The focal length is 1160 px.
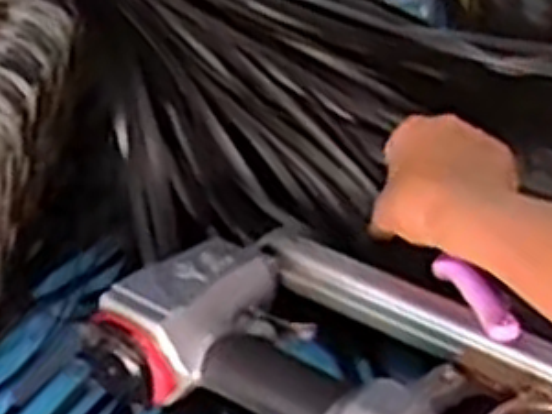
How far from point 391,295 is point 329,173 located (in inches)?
5.01

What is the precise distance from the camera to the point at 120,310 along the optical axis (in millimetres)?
646

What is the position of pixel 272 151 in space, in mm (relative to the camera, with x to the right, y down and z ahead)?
(-2, -37, 773)

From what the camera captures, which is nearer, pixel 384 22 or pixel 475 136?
pixel 475 136

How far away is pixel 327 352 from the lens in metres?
0.676

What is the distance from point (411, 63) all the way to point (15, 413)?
34.6cm

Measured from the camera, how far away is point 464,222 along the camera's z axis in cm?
61.6

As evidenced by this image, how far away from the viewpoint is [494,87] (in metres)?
0.802

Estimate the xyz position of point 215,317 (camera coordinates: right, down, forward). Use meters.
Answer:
(-0.035, 0.064, 0.677)

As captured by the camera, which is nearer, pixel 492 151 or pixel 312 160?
pixel 492 151

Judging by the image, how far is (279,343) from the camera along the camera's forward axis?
664mm

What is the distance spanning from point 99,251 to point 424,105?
239 mm

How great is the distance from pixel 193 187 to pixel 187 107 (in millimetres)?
54

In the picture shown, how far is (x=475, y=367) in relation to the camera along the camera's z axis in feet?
2.083

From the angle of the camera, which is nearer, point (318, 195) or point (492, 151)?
point (492, 151)

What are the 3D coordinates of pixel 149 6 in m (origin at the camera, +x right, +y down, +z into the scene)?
(-0.083, -0.133, 0.772)

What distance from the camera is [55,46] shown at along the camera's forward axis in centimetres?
73.1

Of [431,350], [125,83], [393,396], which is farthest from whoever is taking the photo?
[125,83]

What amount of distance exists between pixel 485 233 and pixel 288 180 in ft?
0.662

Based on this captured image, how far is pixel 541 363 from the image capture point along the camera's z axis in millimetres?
619

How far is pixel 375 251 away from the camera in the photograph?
0.750 metres

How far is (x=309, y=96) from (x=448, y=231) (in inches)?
7.49

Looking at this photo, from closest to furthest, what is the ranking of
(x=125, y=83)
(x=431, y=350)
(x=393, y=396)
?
(x=393, y=396) → (x=431, y=350) → (x=125, y=83)
